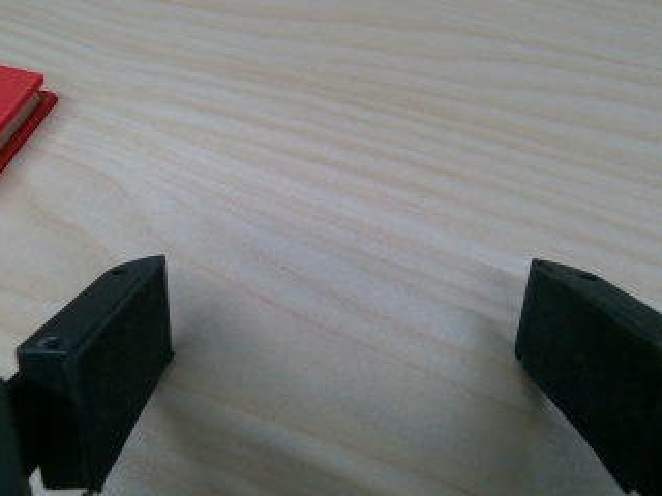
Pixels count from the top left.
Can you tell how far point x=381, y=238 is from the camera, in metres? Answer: About 0.12 m
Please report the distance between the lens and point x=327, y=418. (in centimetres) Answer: About 9 cm
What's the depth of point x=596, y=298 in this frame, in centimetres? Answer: About 7 cm
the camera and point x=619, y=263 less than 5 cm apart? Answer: No
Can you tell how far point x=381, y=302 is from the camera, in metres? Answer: About 0.11 m
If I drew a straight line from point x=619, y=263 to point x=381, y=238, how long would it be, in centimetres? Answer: About 6 cm
